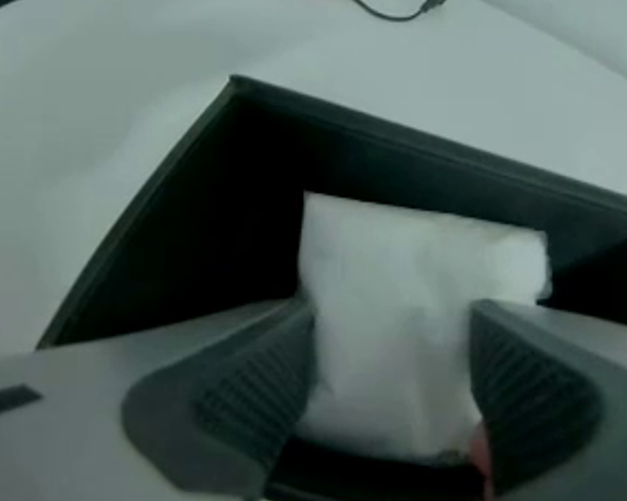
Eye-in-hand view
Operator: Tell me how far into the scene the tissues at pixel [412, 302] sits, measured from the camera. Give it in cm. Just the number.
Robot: 11.0
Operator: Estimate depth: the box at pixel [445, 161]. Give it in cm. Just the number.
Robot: 11.3
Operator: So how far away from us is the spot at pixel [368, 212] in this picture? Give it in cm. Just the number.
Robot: 11.3
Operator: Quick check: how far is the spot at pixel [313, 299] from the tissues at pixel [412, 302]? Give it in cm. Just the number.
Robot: 3.3
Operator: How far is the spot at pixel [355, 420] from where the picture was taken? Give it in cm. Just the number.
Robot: 11.4
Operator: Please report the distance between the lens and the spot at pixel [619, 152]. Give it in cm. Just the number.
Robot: 22.6
